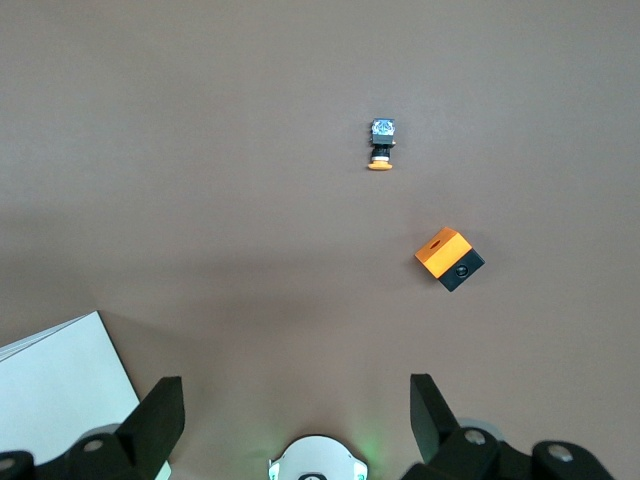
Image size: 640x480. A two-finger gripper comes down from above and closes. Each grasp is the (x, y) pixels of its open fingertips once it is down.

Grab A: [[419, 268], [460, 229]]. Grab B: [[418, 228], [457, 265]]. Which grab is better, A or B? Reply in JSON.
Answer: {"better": "A", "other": "finger_hits_object"}

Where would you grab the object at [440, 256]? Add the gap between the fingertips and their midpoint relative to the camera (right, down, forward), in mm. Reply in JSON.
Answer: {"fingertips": [[428, 278], [470, 239]], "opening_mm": 90, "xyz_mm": [201, 28, 614]}

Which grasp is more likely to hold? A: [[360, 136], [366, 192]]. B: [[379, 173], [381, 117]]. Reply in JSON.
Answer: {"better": "B", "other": "slips"}

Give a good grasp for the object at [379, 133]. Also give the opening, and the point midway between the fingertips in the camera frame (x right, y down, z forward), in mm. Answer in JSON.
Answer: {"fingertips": [[365, 144], [400, 146]], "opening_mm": 58, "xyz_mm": [98, -156, 630]}

